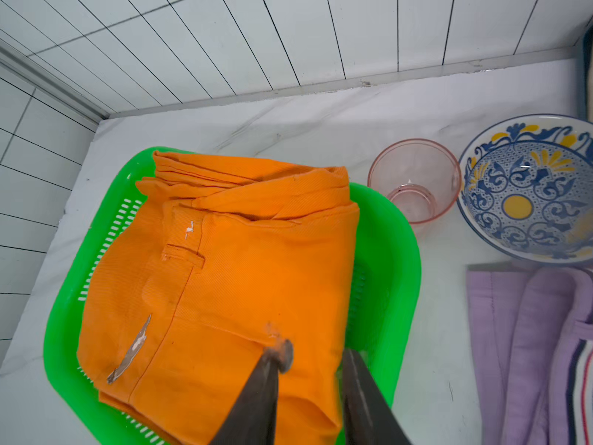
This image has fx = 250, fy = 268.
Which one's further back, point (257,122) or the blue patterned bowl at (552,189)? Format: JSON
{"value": "point (257,122)"}

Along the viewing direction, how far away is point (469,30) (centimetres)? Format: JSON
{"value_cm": 28.0}

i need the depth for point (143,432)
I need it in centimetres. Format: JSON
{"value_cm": 22.5}

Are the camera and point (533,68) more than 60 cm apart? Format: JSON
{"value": false}

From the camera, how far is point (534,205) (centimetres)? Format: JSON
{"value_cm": 21.6}

